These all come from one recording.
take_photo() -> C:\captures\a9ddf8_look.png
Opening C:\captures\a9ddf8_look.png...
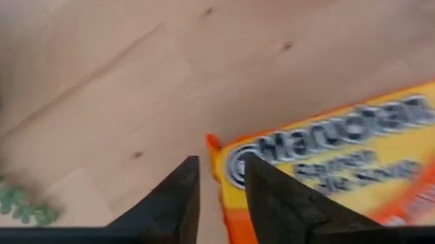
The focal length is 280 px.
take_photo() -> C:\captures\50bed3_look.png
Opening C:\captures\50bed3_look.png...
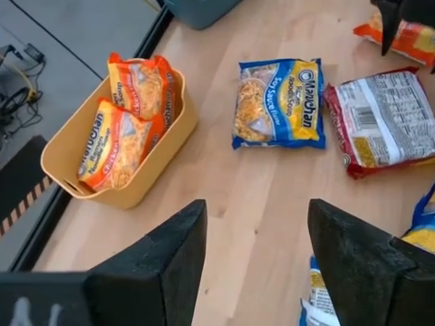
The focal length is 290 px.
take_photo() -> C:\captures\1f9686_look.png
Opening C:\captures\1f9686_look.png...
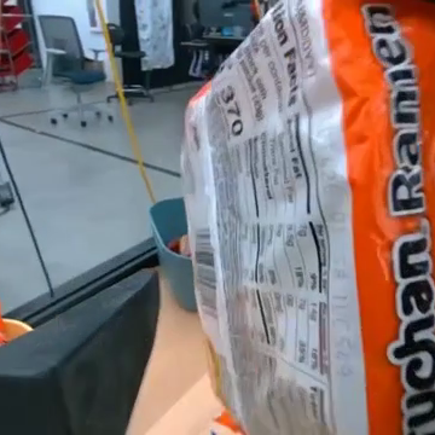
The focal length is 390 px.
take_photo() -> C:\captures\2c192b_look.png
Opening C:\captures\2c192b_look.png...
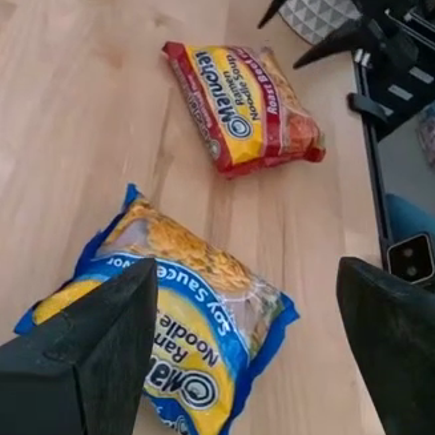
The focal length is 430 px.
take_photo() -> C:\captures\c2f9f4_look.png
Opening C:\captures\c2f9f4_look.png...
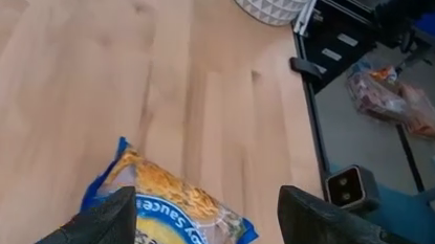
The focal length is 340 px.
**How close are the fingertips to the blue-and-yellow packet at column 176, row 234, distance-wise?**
roughly 13.7 centimeters

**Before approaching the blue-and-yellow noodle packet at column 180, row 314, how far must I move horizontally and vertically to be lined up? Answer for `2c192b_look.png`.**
Just 2.7 centimeters to the left and 7.8 centimeters down.

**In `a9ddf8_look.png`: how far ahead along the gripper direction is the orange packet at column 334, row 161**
Approximately 1.7 centimeters.

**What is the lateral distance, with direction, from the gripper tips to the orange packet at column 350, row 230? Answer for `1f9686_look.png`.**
0.7 centimeters to the right, roughly.

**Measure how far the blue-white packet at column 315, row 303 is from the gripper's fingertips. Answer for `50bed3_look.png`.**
The blue-white packet at column 315, row 303 is 17.9 centimeters away.

